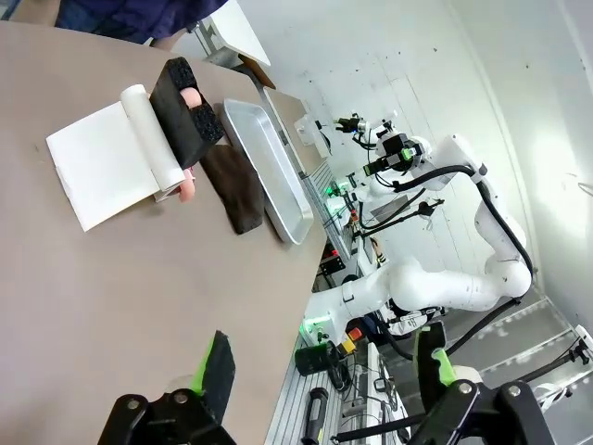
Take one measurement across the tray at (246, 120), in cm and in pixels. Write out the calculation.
Actual size ≈ 36.8 cm
Edges: (236, 100), (304, 238)
Apparent size = √((304 − 236)² + (238 − 100)²) = 154 px
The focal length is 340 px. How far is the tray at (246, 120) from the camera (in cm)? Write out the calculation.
Depth = focal length × actual size ÷ apparent size = 340 × 36.8 ÷ 154 = 81.2 cm
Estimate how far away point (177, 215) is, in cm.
42.2
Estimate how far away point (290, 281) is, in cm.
68.6
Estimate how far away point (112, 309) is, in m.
0.271
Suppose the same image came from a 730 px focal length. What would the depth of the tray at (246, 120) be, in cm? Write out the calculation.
Depth = focal length × actual size ÷ apparent size = 730 × 36.8 ÷ 154 = 174.4 cm
